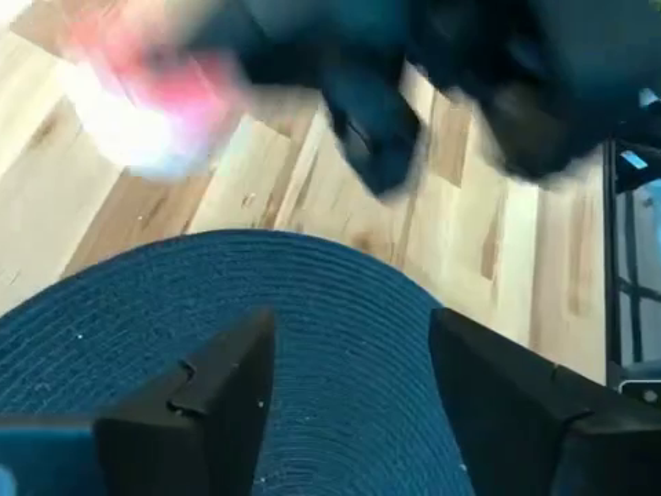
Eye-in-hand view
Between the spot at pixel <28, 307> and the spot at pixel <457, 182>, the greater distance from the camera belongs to the spot at pixel <457, 182>.
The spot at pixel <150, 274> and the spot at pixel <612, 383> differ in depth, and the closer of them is the spot at pixel <150, 274>.
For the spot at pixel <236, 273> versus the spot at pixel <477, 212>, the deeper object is the spot at pixel <477, 212>.
